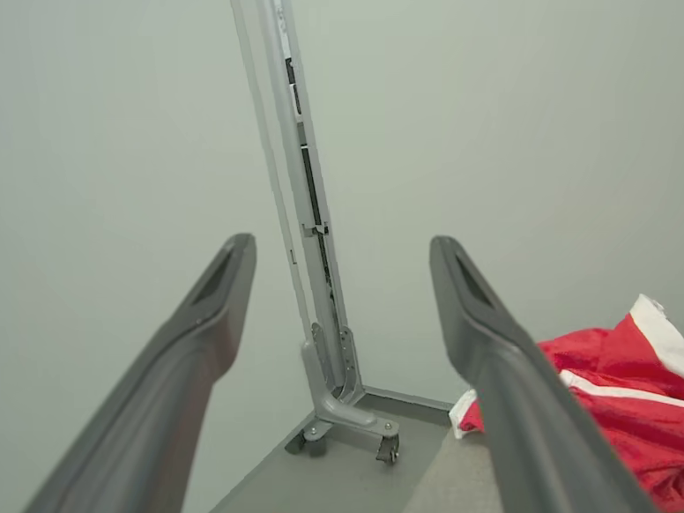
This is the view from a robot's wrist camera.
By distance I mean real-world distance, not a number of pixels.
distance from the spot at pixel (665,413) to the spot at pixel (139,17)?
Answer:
82 cm.
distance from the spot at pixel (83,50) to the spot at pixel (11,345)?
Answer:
42 cm.
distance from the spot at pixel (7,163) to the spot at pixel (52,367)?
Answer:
28 cm.
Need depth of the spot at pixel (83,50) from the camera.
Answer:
58 cm.
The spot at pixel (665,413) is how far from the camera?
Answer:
32 cm.
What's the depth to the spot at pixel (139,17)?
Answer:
65 cm.
